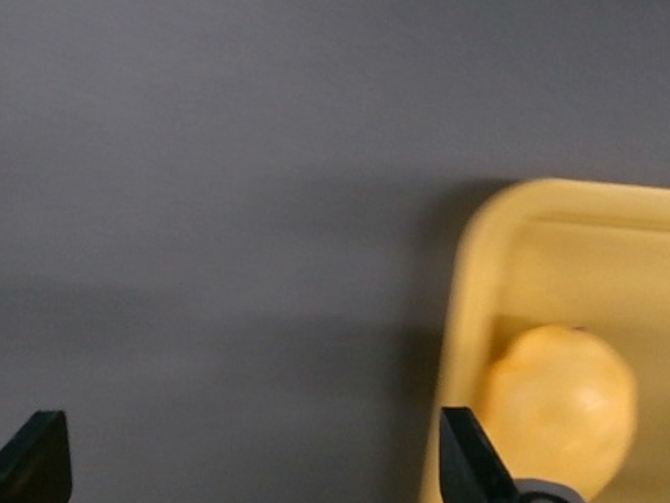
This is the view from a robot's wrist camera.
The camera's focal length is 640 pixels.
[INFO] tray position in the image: (536,237)
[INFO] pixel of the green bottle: not in this picture
